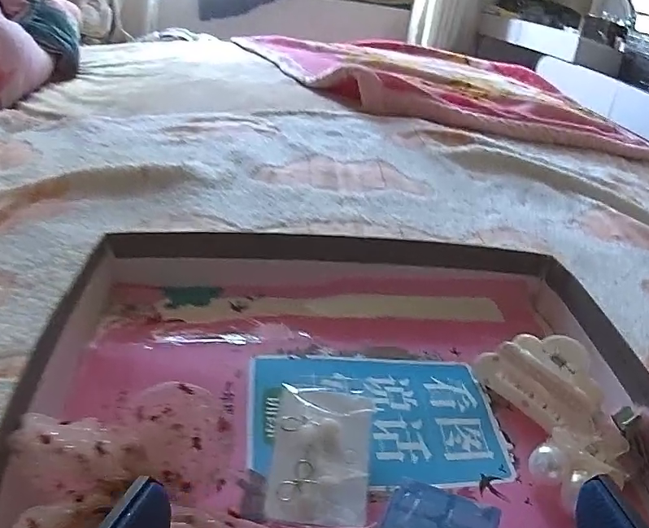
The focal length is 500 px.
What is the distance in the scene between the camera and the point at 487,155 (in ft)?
1.96

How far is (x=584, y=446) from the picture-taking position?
0.18 metres

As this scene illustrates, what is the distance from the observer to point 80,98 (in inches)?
30.27

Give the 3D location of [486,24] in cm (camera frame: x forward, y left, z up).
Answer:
(261.9, -90.4, 144.7)

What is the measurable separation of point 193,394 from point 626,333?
305mm

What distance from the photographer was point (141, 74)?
0.96 meters

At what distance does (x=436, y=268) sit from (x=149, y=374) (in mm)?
191

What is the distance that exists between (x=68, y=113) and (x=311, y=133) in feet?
1.27

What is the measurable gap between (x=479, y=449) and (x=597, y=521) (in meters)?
0.13

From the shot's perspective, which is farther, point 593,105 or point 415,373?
point 593,105

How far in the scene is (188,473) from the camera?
0.17m

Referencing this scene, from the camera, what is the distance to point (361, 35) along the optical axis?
2615 mm

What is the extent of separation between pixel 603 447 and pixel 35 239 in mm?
412

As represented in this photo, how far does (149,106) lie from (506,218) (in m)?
0.54

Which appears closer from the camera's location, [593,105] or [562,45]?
[593,105]

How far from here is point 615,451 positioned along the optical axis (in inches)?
7.18

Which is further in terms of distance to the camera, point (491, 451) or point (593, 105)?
point (593, 105)

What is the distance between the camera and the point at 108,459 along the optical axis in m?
0.16

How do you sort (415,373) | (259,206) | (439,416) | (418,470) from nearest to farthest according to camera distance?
(418,470) → (439,416) → (415,373) → (259,206)

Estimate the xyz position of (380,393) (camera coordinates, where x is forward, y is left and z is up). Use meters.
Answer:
(0.239, -0.027, -0.063)

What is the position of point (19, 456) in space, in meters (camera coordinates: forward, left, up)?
(0.151, 0.115, -0.065)

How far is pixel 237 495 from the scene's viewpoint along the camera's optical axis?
185 millimetres

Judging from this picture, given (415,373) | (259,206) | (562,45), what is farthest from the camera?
(562,45)
